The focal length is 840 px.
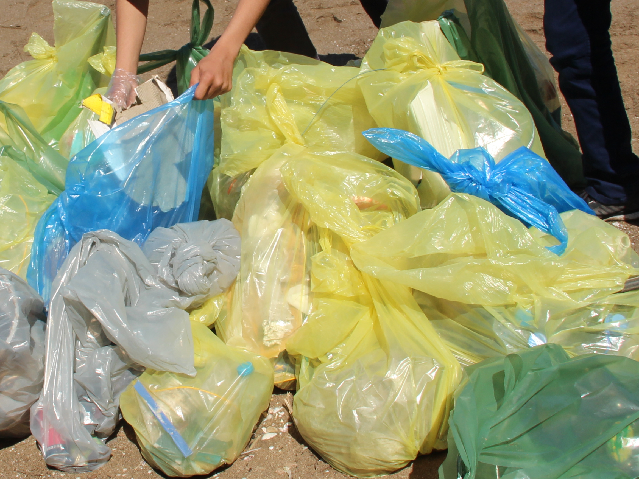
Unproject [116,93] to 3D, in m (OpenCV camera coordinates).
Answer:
(-0.58, -0.42, 2.34)

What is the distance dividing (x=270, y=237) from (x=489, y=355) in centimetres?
56

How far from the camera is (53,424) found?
1886mm

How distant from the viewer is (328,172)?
2035 millimetres

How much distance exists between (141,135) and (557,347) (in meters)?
1.09

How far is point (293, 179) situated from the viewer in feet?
6.66

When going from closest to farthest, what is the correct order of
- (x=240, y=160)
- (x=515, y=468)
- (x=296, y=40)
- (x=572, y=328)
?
1. (x=515, y=468)
2. (x=572, y=328)
3. (x=240, y=160)
4. (x=296, y=40)

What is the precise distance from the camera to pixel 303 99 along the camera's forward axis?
238 centimetres

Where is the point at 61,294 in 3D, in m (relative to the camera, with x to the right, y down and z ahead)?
(-0.60, 0.13, 1.89)

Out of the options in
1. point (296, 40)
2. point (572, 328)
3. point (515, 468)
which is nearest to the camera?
point (515, 468)

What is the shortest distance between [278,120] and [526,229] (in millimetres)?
675

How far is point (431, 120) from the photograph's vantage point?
2118mm

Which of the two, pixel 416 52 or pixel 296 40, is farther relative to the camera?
pixel 296 40

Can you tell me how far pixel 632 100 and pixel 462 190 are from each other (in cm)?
122

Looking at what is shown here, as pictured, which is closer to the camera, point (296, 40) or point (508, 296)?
point (508, 296)

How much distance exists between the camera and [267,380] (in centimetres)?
196

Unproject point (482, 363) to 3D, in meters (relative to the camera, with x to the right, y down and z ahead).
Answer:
(0.33, 0.26, 1.88)

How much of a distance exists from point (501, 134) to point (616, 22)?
1.49m

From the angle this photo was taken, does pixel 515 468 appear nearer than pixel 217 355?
Yes

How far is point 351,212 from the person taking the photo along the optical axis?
2.00m

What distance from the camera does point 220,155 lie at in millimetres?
2302

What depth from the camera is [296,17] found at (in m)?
2.82

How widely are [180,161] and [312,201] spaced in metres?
0.43
